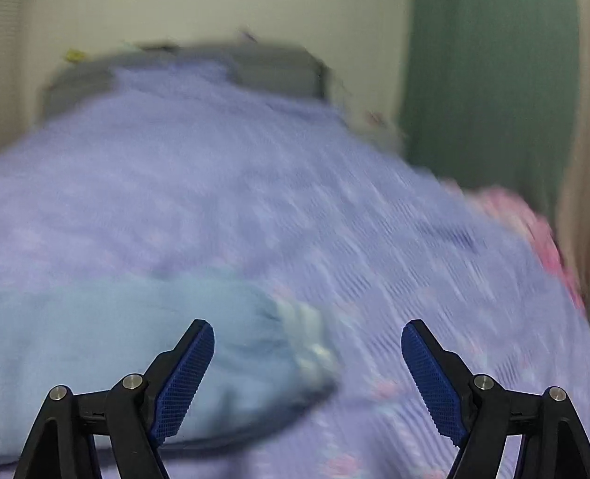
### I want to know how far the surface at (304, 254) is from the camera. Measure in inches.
12.9

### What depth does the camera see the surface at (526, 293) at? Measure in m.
0.295

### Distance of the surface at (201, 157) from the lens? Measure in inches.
21.6

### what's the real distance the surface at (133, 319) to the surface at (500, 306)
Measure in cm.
37.8

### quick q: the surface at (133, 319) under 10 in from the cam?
yep

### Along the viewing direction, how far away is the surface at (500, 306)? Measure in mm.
274

